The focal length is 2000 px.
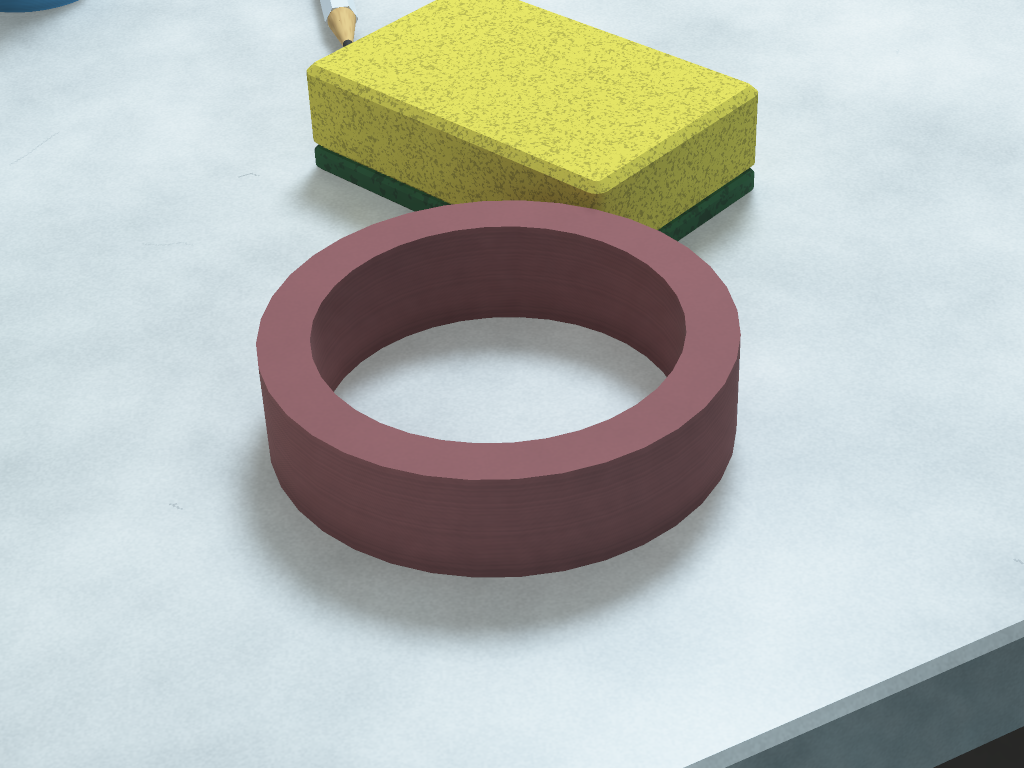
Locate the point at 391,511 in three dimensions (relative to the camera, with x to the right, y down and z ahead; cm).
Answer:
(-2.3, 2.4, 37.6)

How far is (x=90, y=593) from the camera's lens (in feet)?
1.247

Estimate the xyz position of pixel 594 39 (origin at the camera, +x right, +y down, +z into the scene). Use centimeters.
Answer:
(2.0, -8.5, 49.4)

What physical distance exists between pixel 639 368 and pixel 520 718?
0.348ft

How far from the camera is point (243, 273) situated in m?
0.467

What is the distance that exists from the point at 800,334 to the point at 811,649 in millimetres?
99

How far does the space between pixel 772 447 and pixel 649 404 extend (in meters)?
0.039

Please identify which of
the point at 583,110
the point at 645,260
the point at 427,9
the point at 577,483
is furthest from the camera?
the point at 427,9

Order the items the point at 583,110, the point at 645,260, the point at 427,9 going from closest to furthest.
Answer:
the point at 645,260
the point at 583,110
the point at 427,9

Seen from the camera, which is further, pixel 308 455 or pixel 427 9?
pixel 427 9

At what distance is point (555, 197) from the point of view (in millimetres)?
448

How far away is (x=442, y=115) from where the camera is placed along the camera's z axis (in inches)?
18.32

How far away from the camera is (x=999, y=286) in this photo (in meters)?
0.453

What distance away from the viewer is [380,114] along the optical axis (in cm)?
47.6

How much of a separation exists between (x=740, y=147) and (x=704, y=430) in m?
0.114

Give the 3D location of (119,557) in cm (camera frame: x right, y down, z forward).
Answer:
(-7.6, 3.4, 38.8)

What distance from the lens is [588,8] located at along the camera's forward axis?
1.879 feet

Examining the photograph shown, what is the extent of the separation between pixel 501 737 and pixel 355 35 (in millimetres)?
272

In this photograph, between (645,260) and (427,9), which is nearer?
(645,260)

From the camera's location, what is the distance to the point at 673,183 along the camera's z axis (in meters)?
0.459

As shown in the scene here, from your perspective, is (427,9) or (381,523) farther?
(427,9)

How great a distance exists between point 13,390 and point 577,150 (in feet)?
0.443

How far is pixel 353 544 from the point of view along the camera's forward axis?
15.23 inches
